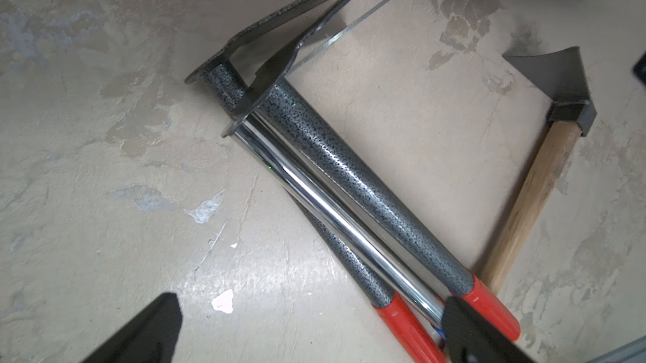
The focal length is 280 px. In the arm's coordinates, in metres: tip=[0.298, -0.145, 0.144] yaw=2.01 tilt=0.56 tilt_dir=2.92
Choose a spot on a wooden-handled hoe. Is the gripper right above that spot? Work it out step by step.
Wooden-handled hoe: pixel (531, 203)
Going straight down, the gripper lands at: (256, 217)
Gap right in the picture ≈ 0.283 m
Gap up in the picture ≈ -0.007 m (measured parallel to the ground, though from here the point appears above the landing spot)
Picture right, in the arm's axes = (cos(yaw), sin(yaw)) = (cos(2.01), sin(2.01)) = (-0.425, 0.905)
Picture up, in the arm's axes = (-sin(yaw), cos(yaw)) = (-0.905, -0.425)
Move = gap right × picture right + gap up × picture up = 0.283 × (-0.425, 0.905) + (-0.007) × (-0.905, -0.425) = (-0.114, 0.259) m
Target = tip + move = (0.298, -0.145) + (-0.114, 0.259) = (0.184, 0.114) m
Length of the move = √((-0.114)² + 0.259²) = 0.283 m
Lined up (within 0.02 m)? 0.283 ≥ 0.02, so no
